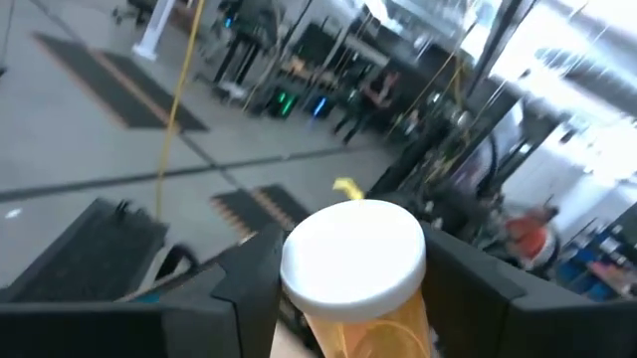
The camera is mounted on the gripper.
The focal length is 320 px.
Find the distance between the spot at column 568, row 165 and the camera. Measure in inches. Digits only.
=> 169.8
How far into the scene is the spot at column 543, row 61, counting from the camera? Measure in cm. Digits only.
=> 384.4
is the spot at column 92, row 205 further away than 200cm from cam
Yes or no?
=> No.
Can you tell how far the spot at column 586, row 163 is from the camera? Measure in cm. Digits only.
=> 422.6
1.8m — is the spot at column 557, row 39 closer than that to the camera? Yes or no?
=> No.
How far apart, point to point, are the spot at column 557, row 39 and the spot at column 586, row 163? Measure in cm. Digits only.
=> 170.3
